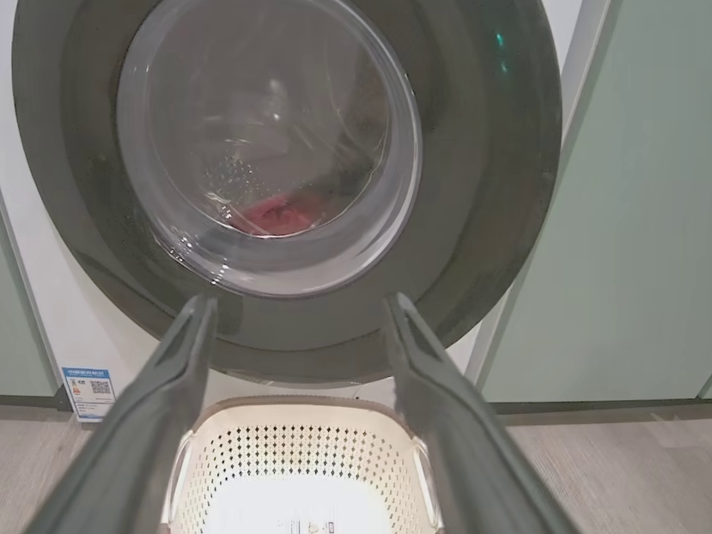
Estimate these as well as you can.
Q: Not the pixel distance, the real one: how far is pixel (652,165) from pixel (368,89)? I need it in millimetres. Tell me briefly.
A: My estimate is 350 millimetres.
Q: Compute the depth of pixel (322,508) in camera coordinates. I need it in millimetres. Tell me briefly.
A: Depth: 599 millimetres.
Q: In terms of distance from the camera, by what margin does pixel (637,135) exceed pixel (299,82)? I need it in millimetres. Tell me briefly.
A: Approximately 67 millimetres.
